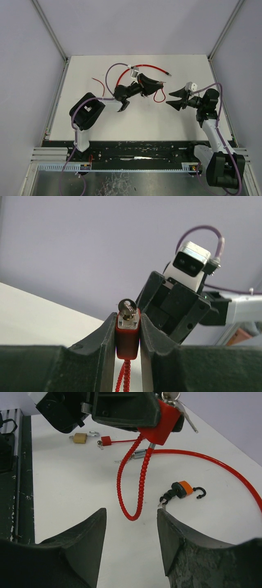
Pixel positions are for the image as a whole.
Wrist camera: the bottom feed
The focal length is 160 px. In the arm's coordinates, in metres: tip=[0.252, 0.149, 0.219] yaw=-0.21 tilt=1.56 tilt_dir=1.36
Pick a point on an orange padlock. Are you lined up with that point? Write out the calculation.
Orange padlock: at (183, 490)
Going straight down, the gripper lands at: (125, 569)
Offset right in the picture ≈ 0.142 m
Offset up in the picture ≈ 0.189 m
Picture right, in the arm's axes = (cos(yaw), sin(yaw)) = (cos(-0.21), sin(-0.21)) = (0.978, -0.208)
Picture up, in the arm's axes = (-sin(yaw), cos(yaw)) = (0.208, 0.978)
Move = offset right × picture right + offset up × picture up = 0.142 × (0.978, -0.208) + 0.189 × (0.208, 0.978) = (0.178, 0.155) m
Target = tip + move = (0.252, 0.149) + (0.178, 0.155) = (0.430, 0.304) m
Length of the move = √(0.178² + 0.155²) = 0.236 m
Lined up (within 0.02 m)? 0.236 ≥ 0.02, so no
